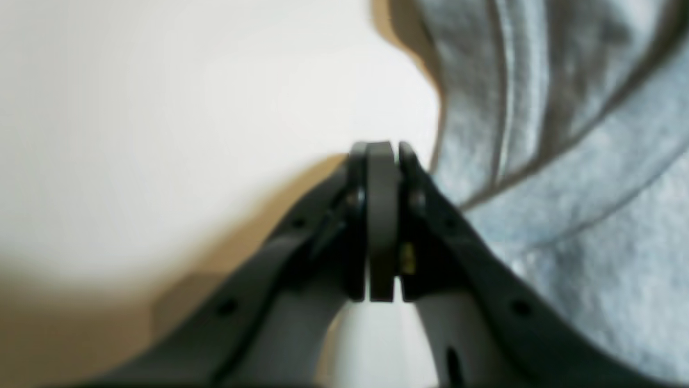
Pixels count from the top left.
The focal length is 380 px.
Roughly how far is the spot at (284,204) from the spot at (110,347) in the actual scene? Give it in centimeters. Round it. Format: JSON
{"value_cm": 8}
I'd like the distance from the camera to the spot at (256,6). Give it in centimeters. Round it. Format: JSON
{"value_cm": 12}
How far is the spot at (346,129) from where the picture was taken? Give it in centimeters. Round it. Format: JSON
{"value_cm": 12}
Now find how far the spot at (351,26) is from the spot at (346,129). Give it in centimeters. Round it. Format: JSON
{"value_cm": 3}
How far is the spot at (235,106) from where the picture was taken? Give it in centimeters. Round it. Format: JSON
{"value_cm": 12}
